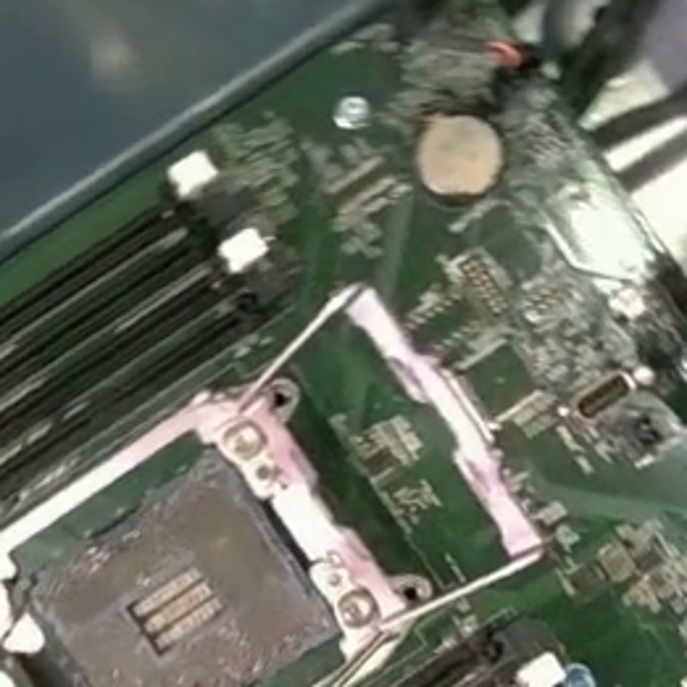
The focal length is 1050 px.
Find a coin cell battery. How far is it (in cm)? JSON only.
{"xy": [464, 153], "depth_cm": 24.0}
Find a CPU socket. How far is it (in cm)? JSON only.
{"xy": [172, 609], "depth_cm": 24.1}
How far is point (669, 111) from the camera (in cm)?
26.0
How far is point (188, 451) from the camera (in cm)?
24.2
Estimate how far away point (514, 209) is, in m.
0.247
